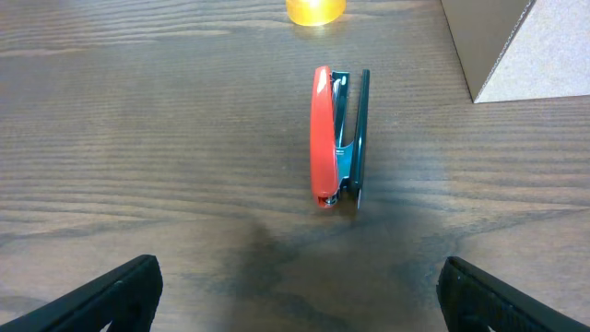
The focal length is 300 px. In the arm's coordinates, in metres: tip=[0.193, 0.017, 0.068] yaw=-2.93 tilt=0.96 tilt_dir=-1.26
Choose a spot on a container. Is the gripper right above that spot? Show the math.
Container: pixel (516, 46)
Going straight down, the gripper lands at: (314, 296)
Error right in the picture ≈ 0.114 m
Error up in the picture ≈ 0.118 m
Picture right, in the arm's axes = (cos(yaw), sin(yaw)) = (cos(-2.93), sin(-2.93)) = (-0.978, -0.210)
Picture up, in the arm's axes = (-sin(yaw), cos(yaw)) = (0.210, -0.978)
Move = error right · picture right + error up · picture up = 0.114 · (-0.978, -0.210) + 0.118 · (0.210, -0.978) = (-0.087, -0.139) m
New position = tip + move = (0.193, 0.017) + (-0.087, -0.139) = (0.106, -0.122) m
Distance to move = √((-0.087)² + (-0.139)²) = 0.164 m
Lined up (within 0.02 m)? 0.164 ≥ 0.02, so no
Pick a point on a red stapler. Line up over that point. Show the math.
Red stapler: pixel (336, 138)
Going straight down, the gripper lands at: (314, 296)
Error right in the picture ≈ 0.016 m
Error up in the picture ≈ 0.091 m
Picture right, in the arm's axes = (cos(yaw), sin(yaw)) = (cos(-2.93), sin(-2.93)) = (-0.978, -0.210)
Picture up, in the arm's axes = (-sin(yaw), cos(yaw)) = (0.210, -0.978)
Move = error right · picture right + error up · picture up = 0.016 · (-0.978, -0.210) + 0.091 · (0.210, -0.978) = (0.003, -0.092) m
New position = tip + move = (0.193, 0.017) + (0.003, -0.092) = (0.196, -0.075) m
Distance to move = √(0.003² + (-0.092)²) = 0.092 m
Lined up to begin with (within 0.02 m)? 0.092 ≥ 0.02, so no
